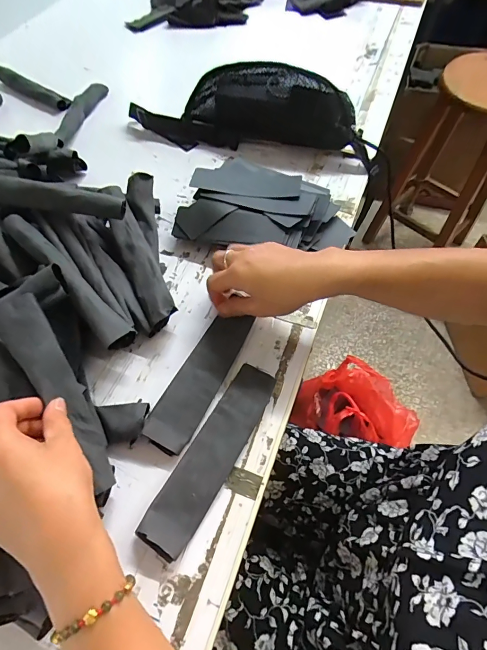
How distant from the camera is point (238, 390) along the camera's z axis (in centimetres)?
38.8

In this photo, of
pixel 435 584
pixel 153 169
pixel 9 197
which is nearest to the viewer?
pixel 435 584

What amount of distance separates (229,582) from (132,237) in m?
0.365

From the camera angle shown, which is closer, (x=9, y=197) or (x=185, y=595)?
(x=185, y=595)

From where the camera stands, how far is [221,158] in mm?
596

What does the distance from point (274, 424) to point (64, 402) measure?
7.81 inches

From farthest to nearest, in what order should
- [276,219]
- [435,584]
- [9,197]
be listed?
[276,219] > [9,197] > [435,584]

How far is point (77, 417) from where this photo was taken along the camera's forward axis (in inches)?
13.14

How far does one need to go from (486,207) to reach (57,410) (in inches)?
73.50

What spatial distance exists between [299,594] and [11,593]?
0.317m

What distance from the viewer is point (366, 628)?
0.335 meters

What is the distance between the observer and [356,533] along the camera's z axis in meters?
0.400

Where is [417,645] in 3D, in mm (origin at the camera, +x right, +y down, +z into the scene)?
(105, 193, 224)

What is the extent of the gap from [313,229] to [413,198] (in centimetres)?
123.8

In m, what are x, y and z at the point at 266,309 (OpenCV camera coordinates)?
(0.024, -0.016, 0.382)

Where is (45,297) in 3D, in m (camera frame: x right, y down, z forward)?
(-0.186, -0.026, 0.348)

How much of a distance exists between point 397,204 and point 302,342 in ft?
4.342

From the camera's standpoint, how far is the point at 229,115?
59.8 cm

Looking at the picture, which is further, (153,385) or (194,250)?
(194,250)

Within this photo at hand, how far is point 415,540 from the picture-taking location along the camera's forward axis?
27.6cm

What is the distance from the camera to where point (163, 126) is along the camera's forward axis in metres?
0.626

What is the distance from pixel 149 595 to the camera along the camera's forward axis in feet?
1.015

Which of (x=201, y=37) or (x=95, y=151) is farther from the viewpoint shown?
(x=201, y=37)
